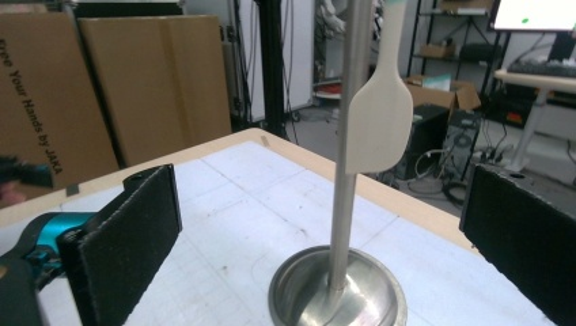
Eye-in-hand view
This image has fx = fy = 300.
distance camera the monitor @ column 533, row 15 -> Close to 125.4 cm.
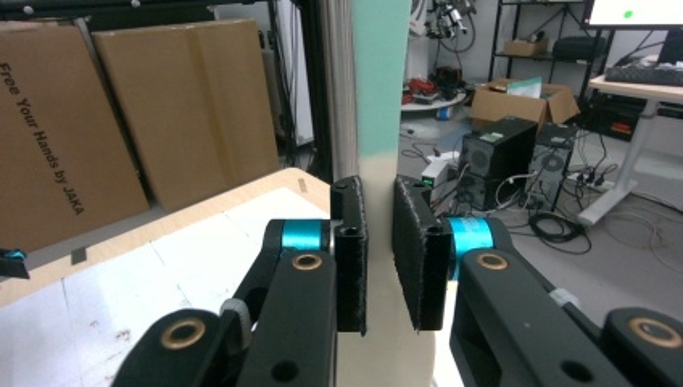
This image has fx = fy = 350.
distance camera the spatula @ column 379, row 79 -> Close to 9.1 cm.
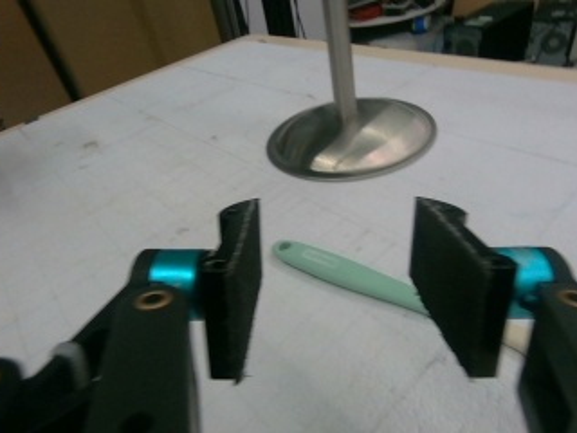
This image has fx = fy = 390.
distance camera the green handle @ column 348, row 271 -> Close to 20.9 cm.
